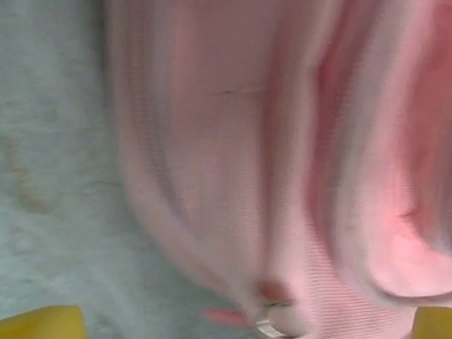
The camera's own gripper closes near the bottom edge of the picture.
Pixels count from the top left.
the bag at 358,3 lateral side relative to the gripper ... right
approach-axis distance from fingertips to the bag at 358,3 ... 3.9 cm
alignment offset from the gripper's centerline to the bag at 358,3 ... right by 2.3 cm, up by 5.0 cm
